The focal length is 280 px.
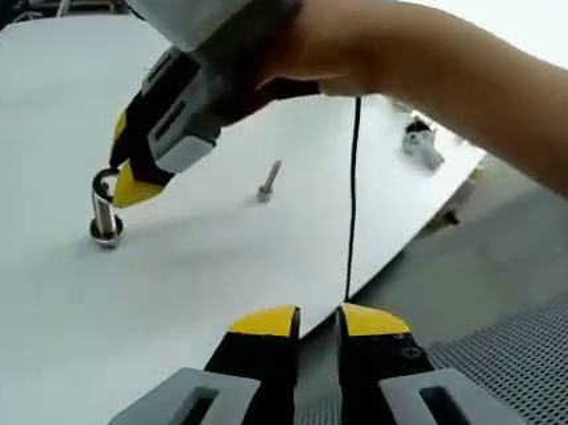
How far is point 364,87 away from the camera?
0.139m

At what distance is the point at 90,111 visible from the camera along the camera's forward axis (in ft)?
1.160

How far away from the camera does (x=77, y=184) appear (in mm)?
266

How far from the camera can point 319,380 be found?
222 mm

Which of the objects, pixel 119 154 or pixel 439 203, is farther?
pixel 439 203

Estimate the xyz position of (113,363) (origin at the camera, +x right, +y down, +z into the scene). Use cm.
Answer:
(-14.3, 12.8, 17.4)

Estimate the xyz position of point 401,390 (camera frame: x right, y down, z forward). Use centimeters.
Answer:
(2.8, 4.6, 5.5)

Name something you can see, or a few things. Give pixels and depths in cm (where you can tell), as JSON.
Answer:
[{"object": "black lead", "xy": [355, 138]}, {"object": "small screw", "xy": [268, 184], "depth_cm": 36.5}, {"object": "upright stud", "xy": [107, 220], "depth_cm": 22.7}, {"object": "washer", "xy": [99, 184], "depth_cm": 19.9}, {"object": "bare forearm", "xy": [468, 112], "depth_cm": 11.7}]

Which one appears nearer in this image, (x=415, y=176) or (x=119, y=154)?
(x=119, y=154)

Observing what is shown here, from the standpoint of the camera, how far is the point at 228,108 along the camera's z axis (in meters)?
0.134

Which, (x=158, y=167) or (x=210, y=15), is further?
(x=158, y=167)

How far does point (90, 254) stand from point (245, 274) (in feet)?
0.543

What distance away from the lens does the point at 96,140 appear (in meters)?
0.323

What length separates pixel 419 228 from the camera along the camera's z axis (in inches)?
18.84

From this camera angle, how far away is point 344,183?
19.04 inches

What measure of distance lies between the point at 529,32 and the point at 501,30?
331 mm

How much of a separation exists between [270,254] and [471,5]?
3.343 metres

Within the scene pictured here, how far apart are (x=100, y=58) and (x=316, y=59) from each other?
64.3cm
